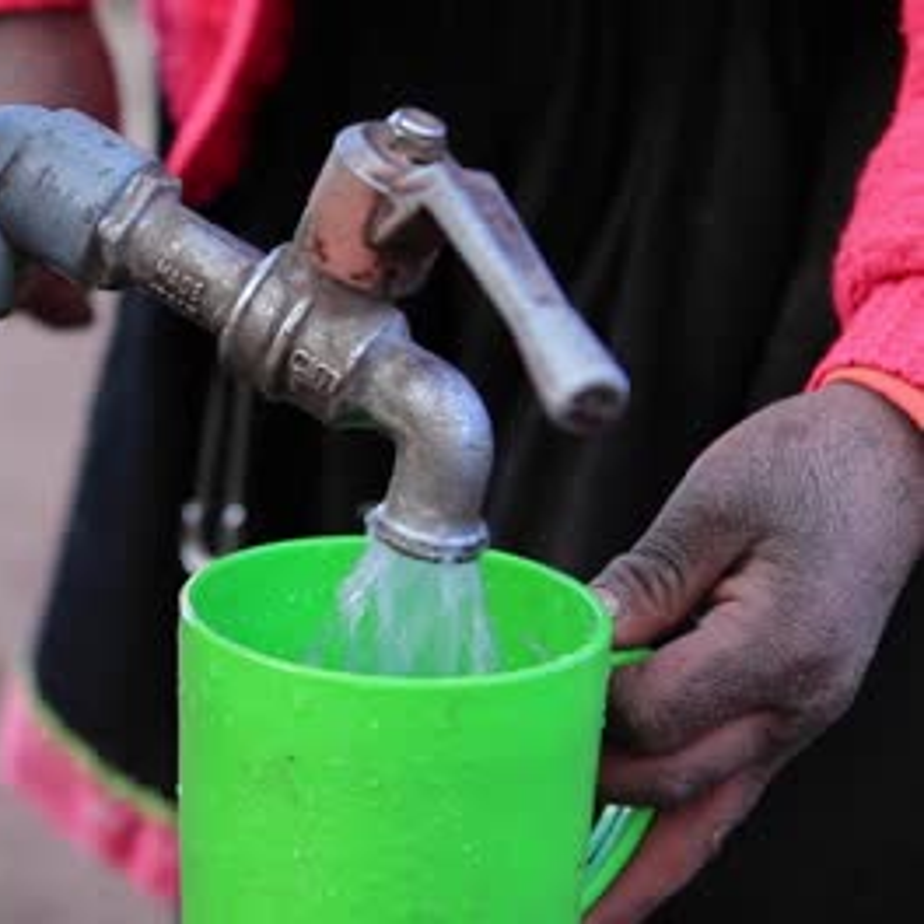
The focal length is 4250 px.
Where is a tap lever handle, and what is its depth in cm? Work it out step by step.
Location: (526, 299)
Edges: (439, 162), (607, 421)
Apparent size = sqrt((607 - 439)**2 + (421 - 162)**2) = 309 px
Real size ~ 5.7 cm
Distance = focal length * real size / apparent size = 4250 * 5.7 / 309 = 78.4 cm
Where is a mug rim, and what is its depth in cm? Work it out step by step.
Location: (400, 680)
Edges: (180, 610), (610, 642)
Apparent size = sqrt((610 - 180)**2 + (642 - 610)**2) = 431 px
Real size ~ 8.5 cm
Distance = focal length * real size / apparent size = 4250 * 8.5 / 431 = 83.8 cm
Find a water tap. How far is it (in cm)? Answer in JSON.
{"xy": [260, 295], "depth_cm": 84.9}
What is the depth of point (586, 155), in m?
1.11
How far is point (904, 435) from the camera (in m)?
0.91
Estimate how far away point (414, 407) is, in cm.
82.7
